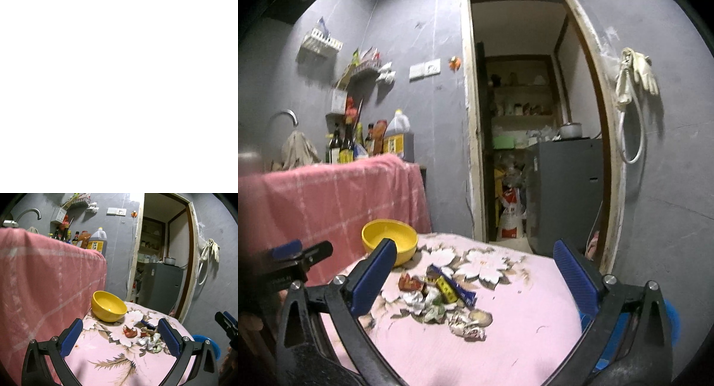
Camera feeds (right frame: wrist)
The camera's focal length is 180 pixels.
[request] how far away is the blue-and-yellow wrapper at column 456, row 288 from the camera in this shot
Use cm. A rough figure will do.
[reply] Roughly 28 cm from the viewpoint.
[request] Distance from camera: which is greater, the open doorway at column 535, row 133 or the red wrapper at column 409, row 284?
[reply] The open doorway sits farther back.
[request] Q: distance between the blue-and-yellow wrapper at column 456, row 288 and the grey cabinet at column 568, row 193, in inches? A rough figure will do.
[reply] About 41 in, straight-line.
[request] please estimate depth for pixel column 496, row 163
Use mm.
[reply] About 1908 mm.
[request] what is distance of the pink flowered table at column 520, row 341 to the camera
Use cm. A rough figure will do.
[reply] The pink flowered table at column 520, row 341 sits about 18 cm away.
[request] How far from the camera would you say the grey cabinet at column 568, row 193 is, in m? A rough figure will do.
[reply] I'd say 1.08 m.
